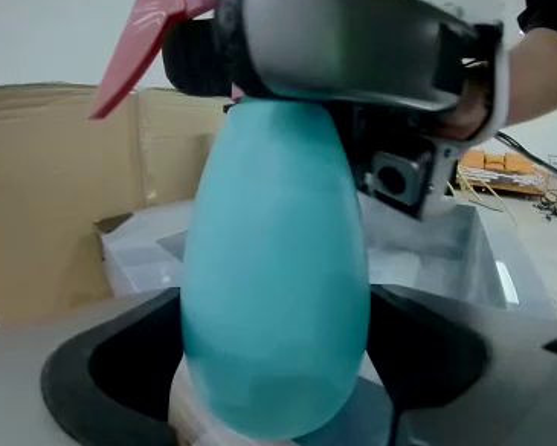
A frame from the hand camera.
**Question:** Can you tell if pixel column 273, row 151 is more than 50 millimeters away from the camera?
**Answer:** Yes.

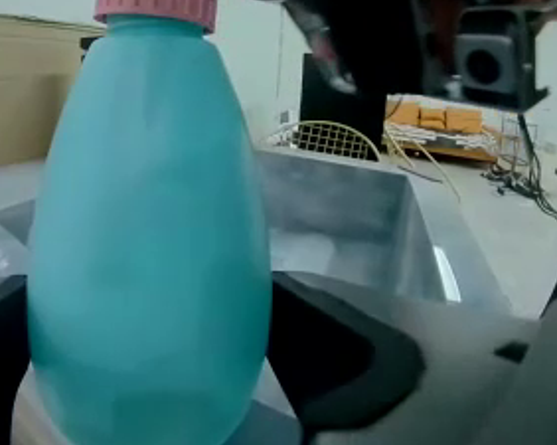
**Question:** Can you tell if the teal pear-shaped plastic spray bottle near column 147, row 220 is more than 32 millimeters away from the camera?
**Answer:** Yes.

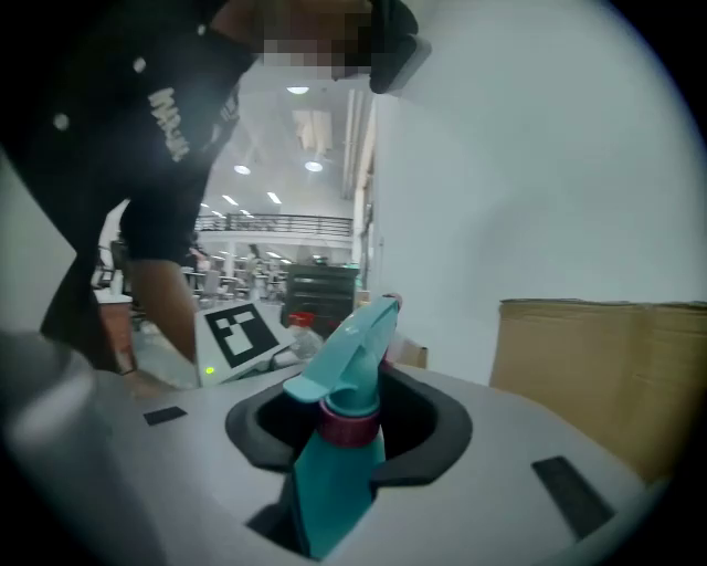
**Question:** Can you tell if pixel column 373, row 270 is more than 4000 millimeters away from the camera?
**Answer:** No.

